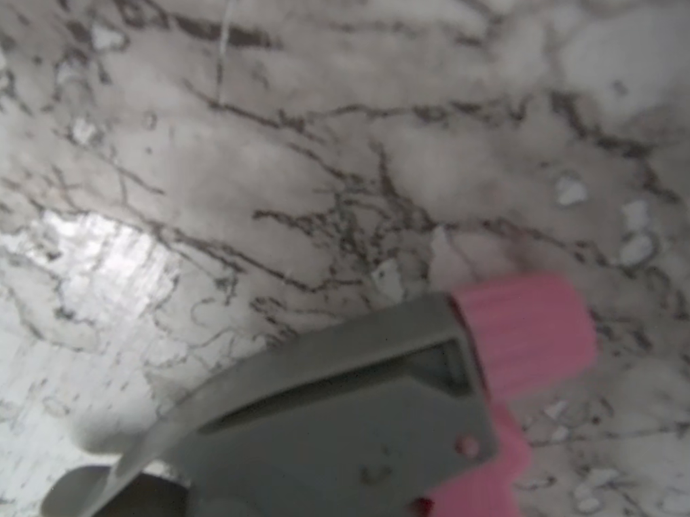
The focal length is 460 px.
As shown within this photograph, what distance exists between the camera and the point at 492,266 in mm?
71

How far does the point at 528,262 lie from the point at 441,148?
21 mm

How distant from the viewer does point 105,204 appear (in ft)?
0.20

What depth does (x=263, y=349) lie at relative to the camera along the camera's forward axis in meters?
0.07

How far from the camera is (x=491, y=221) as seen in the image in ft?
0.22

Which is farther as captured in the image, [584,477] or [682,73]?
[584,477]

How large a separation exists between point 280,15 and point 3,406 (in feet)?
0.27

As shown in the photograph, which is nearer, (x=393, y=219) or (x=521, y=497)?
(x=393, y=219)

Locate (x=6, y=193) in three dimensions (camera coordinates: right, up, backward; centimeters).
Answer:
(-5.0, 0.9, -6.1)

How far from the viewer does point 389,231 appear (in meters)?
0.07

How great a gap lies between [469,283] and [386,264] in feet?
0.04

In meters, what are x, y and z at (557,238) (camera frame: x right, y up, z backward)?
(0.029, 0.002, -0.069)

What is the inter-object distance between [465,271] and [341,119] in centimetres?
2.8

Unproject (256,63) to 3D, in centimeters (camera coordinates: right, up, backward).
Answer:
(-1.1, 2.3, -5.7)

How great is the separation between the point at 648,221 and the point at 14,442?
11.4 cm

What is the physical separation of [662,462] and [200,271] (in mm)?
86

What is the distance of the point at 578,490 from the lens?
91 mm

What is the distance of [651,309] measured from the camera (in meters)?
0.07

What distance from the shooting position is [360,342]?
68 mm

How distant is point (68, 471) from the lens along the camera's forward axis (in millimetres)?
78
